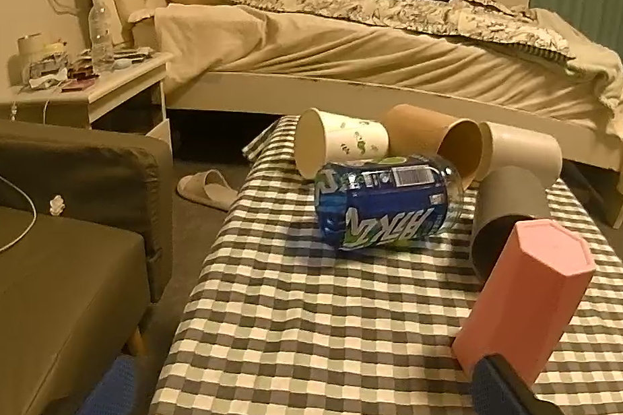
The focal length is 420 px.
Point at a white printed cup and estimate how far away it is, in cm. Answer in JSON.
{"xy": [326, 137], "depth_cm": 37.6}
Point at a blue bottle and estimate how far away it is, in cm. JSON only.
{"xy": [390, 201], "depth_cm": 29.7}
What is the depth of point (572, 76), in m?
1.097
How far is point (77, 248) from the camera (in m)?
0.624
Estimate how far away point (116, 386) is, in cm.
9.4
